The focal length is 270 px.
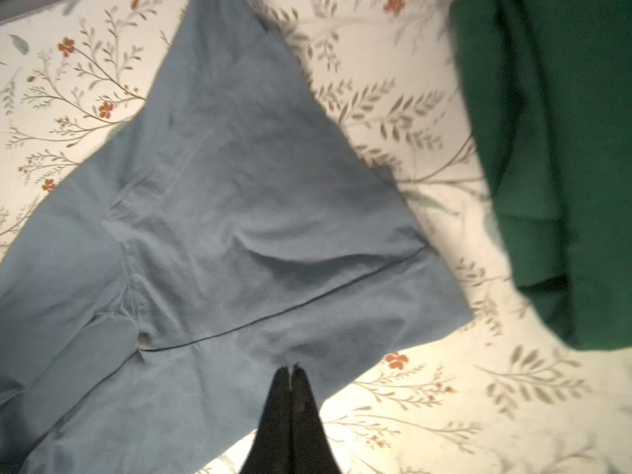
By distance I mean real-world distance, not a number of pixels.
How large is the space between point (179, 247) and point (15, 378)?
0.206m

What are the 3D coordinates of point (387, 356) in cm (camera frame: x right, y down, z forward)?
(5.1, 8.2, 20.3)

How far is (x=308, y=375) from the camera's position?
19.4 cm

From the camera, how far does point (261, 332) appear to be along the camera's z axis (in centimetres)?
19.2

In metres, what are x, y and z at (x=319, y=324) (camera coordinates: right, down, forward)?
(0.001, 0.058, 0.190)

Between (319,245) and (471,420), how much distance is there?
0.156 metres

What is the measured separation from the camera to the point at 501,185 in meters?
0.183

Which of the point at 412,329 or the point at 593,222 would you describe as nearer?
the point at 593,222

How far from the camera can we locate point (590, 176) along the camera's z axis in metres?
0.151

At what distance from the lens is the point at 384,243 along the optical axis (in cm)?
19.1

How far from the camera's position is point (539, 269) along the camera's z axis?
185 mm

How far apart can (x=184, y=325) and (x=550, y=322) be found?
24.7 cm

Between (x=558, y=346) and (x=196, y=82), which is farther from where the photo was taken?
(x=196, y=82)

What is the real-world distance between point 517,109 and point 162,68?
27.1 centimetres

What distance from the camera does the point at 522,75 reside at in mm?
161

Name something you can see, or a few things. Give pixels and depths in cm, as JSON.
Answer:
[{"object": "folded dark green t-shirt", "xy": [591, 164], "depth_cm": 15.1}]

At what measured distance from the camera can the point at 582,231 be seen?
0.153 metres

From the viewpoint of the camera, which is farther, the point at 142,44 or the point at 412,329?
the point at 142,44
